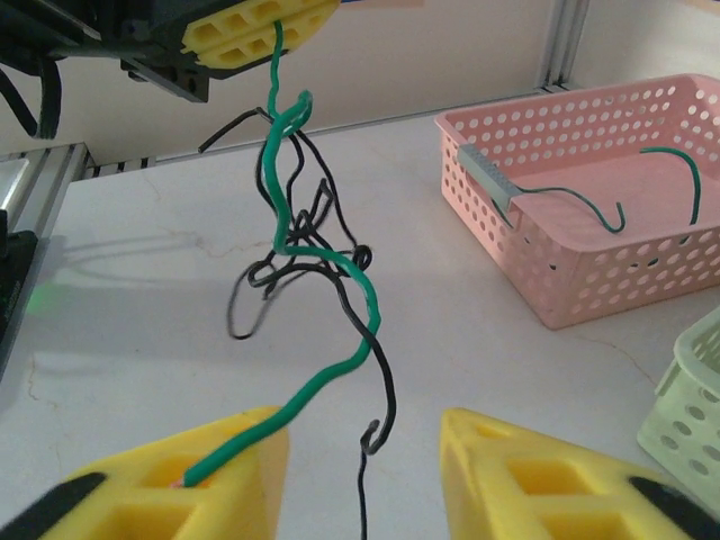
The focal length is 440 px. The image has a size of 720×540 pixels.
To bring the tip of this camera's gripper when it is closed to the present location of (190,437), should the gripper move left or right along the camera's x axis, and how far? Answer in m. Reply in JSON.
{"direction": "left", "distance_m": 0.030}

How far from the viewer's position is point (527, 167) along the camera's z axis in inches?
17.85

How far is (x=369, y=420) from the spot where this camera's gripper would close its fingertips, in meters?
0.18

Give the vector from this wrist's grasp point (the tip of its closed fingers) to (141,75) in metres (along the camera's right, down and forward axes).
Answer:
(-0.091, -0.114, 0.088)

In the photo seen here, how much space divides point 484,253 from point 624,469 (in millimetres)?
321

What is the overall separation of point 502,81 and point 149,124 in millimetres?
542

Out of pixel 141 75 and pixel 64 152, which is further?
pixel 64 152

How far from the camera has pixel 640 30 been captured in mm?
576

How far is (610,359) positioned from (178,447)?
0.29 metres

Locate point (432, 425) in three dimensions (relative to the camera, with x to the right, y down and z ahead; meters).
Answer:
(0.045, 0.093, 0.263)

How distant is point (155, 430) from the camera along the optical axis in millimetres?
269

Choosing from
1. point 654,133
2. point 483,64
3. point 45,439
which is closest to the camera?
point 45,439

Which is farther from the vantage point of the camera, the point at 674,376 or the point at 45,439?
the point at 45,439

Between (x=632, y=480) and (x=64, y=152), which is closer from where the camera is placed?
(x=632, y=480)

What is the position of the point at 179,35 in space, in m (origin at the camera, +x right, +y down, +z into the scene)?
(-0.063, -0.082, 0.154)

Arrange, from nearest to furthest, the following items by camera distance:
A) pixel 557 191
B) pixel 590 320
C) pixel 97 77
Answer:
1. pixel 590 320
2. pixel 557 191
3. pixel 97 77

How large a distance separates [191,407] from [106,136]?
0.47m

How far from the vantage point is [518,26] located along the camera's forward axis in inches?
26.15

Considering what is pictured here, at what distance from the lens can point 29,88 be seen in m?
0.53

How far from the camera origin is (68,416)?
0.914 feet

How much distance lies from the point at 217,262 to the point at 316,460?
0.20 meters

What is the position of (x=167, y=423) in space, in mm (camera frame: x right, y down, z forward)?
(-118, 95, 272)

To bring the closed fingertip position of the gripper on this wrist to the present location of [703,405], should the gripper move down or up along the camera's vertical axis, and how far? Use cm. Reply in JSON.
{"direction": "down", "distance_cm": 2.7}

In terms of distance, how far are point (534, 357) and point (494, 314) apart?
0.143ft

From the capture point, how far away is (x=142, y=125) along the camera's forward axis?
59.0 cm

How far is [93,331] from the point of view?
332 millimetres

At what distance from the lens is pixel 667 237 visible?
0.26 metres
